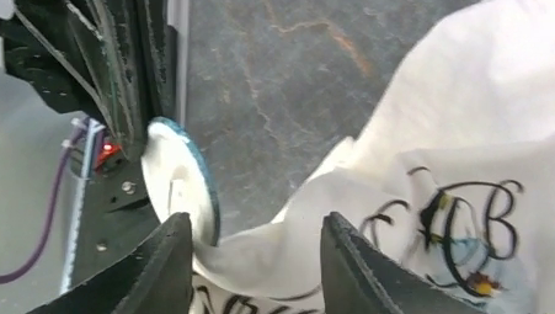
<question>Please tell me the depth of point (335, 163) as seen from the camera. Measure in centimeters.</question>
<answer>35.5 cm</answer>
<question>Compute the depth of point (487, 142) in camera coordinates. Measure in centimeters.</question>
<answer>30.6 cm</answer>
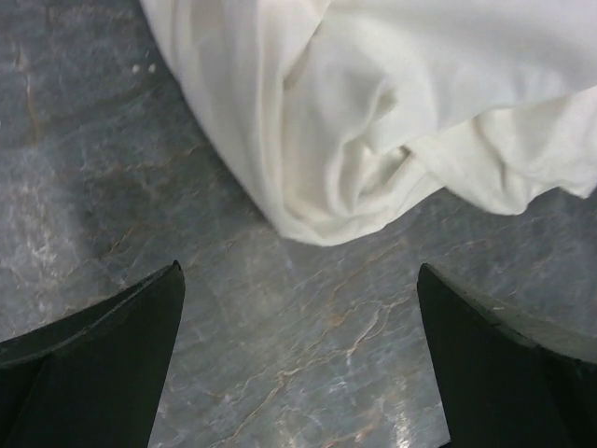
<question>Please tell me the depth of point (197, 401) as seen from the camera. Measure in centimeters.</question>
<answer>22.4 cm</answer>
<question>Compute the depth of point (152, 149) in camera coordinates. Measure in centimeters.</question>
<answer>19.6 cm</answer>
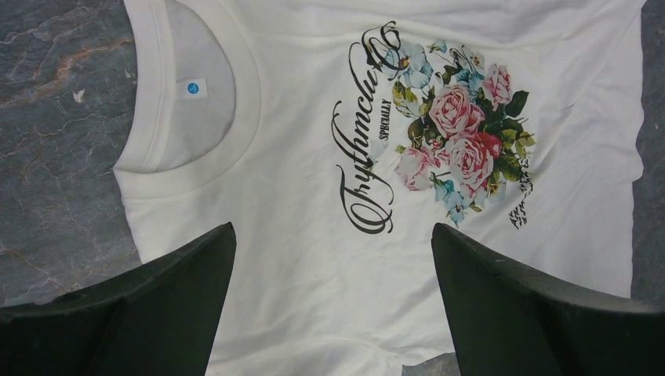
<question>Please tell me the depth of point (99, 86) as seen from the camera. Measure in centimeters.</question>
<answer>26.3 cm</answer>
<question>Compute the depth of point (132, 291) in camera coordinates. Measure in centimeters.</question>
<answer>7.7 cm</answer>
